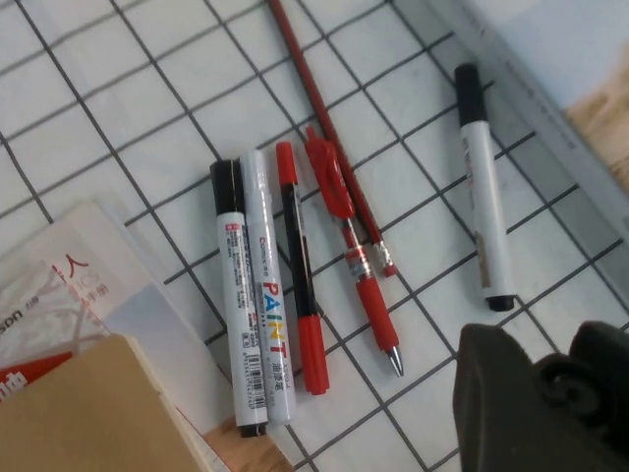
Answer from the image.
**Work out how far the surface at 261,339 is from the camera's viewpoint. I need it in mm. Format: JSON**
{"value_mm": 302}

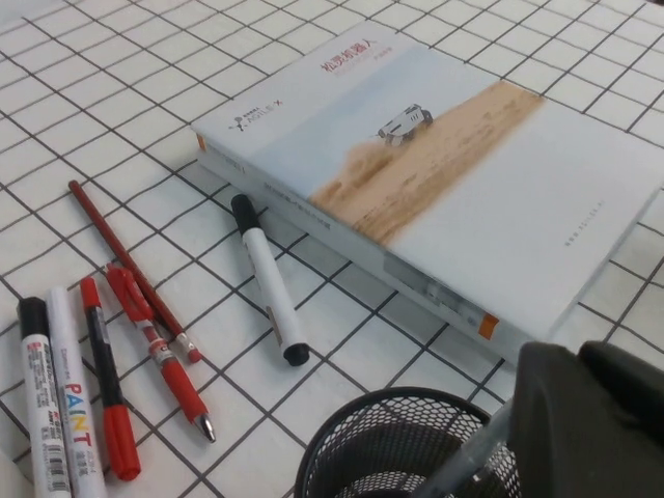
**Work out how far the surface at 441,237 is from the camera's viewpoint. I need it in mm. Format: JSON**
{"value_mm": 396}

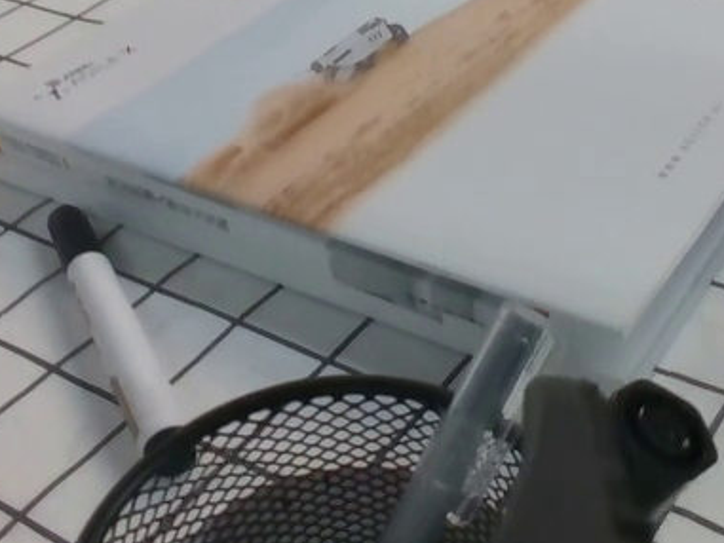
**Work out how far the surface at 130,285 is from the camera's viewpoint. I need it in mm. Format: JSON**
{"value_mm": 422}

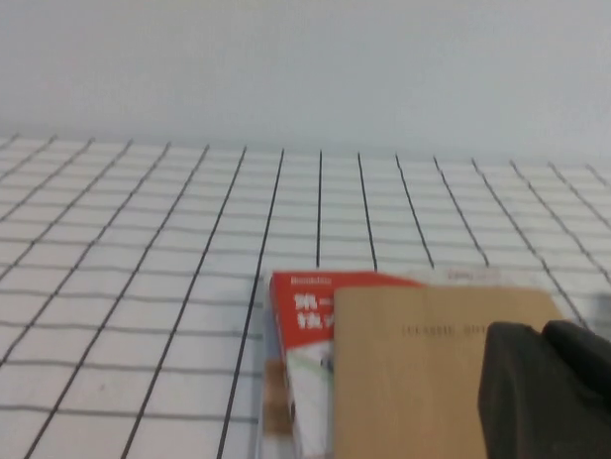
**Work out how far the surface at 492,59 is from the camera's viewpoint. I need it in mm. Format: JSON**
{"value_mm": 690}

